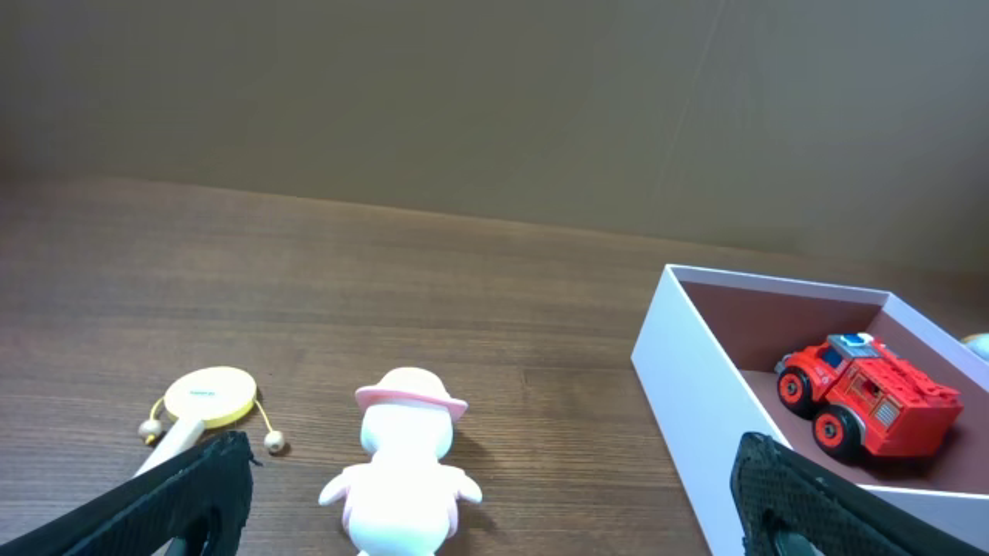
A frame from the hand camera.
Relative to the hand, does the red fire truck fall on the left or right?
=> Aligning the TCP with the red fire truck requires a shift to the right.
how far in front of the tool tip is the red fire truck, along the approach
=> In the gripper's forward direction, the gap from the tips to the red fire truck measures 17.9 centimeters.
